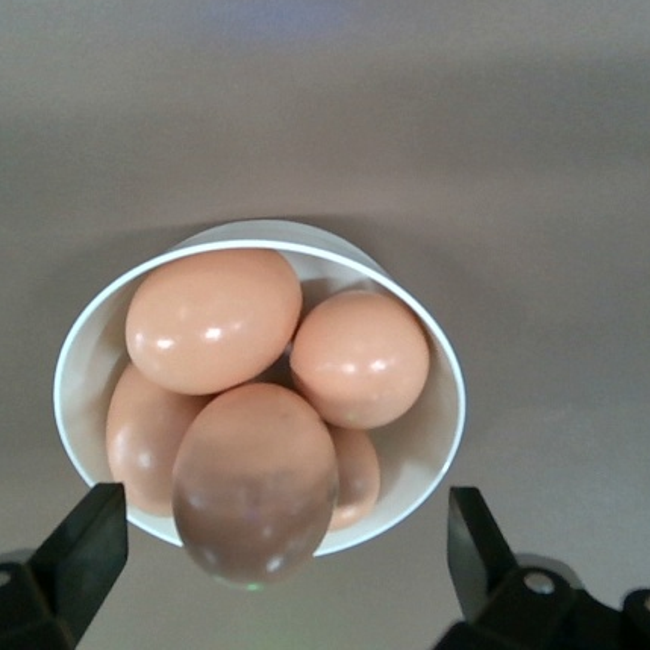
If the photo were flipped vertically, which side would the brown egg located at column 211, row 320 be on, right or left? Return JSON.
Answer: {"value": "left"}
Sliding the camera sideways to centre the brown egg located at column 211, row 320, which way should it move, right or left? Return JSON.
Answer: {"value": "left"}
